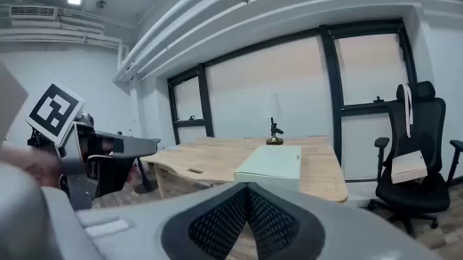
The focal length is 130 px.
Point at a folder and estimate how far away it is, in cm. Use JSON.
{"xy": [271, 160], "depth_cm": 56.0}
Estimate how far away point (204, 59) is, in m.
1.728
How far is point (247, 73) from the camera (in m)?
1.582
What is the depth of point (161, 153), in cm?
101.3
